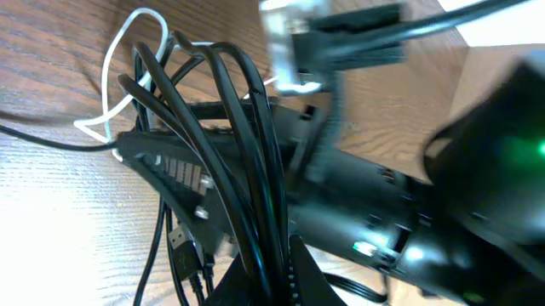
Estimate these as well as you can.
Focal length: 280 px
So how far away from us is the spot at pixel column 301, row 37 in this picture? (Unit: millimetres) 103 millimetres.
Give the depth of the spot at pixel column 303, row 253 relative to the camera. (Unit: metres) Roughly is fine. 0.08 metres.
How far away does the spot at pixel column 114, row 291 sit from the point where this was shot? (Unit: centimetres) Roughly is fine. 28 centimetres.
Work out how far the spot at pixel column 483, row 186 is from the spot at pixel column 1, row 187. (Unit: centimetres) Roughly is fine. 29 centimetres.
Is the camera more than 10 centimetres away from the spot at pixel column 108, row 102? Yes.
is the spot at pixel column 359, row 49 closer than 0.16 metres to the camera Yes.
